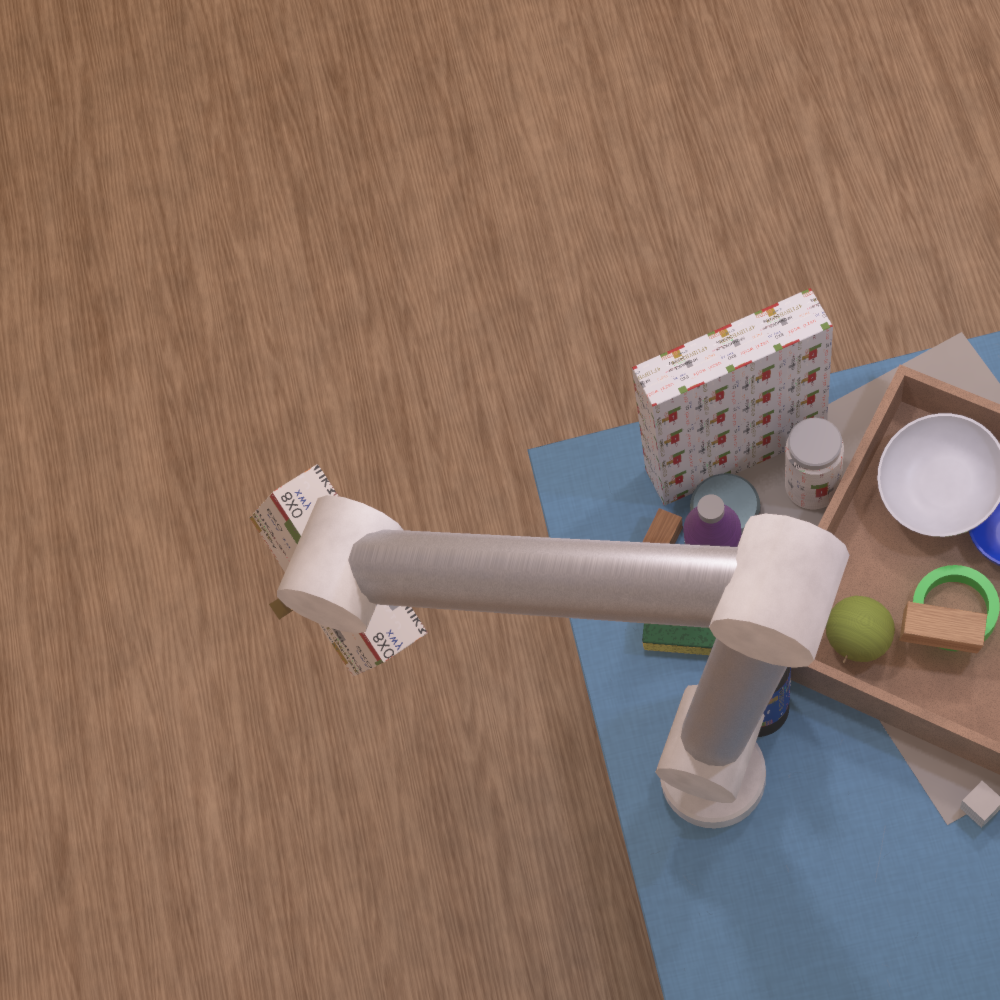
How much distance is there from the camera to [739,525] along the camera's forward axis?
2.354m

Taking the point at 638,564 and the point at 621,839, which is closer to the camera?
the point at 638,564

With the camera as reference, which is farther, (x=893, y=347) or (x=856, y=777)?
(x=893, y=347)

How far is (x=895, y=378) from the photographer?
2.486 m

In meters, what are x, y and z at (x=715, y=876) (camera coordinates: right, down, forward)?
(0.247, 0.431, 2.348)

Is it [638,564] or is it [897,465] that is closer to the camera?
[638,564]

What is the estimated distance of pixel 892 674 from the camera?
7.919 feet

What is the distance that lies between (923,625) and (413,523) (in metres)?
1.160

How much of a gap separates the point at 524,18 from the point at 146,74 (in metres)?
0.698

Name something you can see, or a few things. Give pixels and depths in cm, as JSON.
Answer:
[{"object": "box", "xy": [733, 394], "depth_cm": 234.1}, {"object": "bowl", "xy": [941, 475], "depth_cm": 246.2}]

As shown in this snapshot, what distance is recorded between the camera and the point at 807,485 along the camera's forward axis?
244.3 cm

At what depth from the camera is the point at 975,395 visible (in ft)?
8.086

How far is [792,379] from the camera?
2.372m

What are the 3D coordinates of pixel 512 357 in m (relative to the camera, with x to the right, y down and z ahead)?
(0.021, -0.238, 3.423)

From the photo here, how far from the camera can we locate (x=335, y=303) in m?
3.506

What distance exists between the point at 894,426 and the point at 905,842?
1.716ft

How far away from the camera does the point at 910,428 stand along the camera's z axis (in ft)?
8.059

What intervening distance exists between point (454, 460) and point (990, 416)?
111.2 cm
